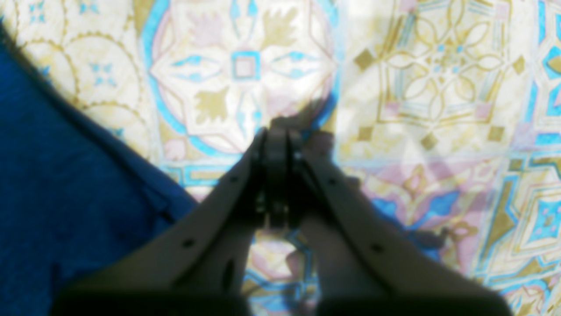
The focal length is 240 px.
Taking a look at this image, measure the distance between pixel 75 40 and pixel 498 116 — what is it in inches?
8.43

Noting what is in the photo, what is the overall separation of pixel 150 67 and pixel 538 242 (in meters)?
0.260

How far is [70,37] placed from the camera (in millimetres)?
107

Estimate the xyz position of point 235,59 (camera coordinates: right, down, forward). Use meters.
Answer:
(-0.021, -0.047, 0.113)

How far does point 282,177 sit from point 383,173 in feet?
0.241

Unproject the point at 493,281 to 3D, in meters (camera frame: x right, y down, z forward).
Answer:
(0.149, 0.087, 0.166)

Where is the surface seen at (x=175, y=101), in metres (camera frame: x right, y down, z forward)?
(-0.052, -0.028, 0.119)

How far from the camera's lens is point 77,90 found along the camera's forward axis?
0.116m

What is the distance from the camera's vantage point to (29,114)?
0.111 m

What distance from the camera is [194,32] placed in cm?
10.8

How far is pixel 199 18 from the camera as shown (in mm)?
106

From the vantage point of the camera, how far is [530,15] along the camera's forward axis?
11.2 cm

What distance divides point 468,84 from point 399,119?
1.49 inches

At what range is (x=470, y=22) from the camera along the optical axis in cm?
11.2

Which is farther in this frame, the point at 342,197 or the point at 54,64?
the point at 54,64

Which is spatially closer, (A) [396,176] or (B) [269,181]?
(B) [269,181]

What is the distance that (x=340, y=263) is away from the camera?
0.065 meters

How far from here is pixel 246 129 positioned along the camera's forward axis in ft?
0.411

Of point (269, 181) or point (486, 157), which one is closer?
point (269, 181)

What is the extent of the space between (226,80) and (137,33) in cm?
4.3
